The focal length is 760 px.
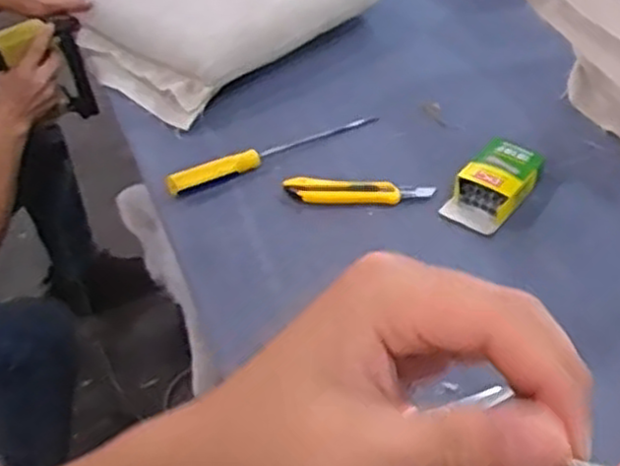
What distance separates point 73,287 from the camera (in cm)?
185.9

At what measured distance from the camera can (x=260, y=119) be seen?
1065 millimetres

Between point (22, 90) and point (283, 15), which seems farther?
point (22, 90)

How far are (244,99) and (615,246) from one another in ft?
1.77

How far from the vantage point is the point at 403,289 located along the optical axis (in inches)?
9.90

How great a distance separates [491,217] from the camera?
922mm

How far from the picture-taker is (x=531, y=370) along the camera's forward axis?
22.8 centimetres

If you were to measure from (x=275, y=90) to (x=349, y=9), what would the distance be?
232mm

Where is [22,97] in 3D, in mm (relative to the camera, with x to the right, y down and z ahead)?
(-466, -224, 1309)

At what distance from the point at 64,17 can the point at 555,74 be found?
2.670 ft

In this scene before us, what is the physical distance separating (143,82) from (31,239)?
45.53 inches

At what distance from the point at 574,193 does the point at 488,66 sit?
1.126 ft

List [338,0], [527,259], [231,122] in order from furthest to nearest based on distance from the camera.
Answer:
[338,0]
[231,122]
[527,259]

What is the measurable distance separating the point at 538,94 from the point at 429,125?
0.22 m

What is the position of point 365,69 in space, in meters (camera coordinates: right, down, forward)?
(0.086, -0.248, 1.140)

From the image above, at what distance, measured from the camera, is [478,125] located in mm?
1082

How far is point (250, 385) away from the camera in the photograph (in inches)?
11.05

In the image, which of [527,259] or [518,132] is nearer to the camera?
[527,259]

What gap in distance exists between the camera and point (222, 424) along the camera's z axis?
0.28m

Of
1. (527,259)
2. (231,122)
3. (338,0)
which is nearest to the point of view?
(527,259)

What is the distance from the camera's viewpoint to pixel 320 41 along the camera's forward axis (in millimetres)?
1160

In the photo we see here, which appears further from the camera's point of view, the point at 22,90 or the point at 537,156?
the point at 22,90

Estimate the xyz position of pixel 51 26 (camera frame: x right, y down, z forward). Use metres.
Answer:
(-0.405, -0.329, 1.259)
